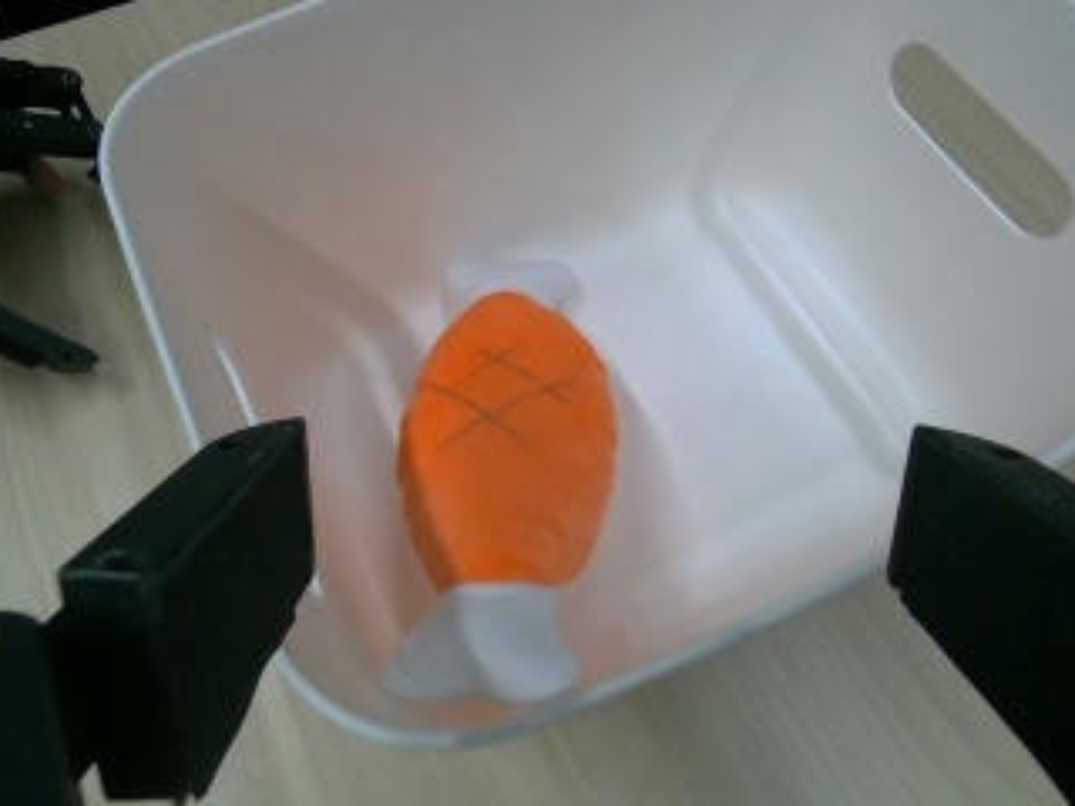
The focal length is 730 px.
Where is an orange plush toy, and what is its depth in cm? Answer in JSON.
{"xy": [508, 421], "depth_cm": 22.8}
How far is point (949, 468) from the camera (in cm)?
8.6
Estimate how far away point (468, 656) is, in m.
0.192
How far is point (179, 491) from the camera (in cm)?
7.6
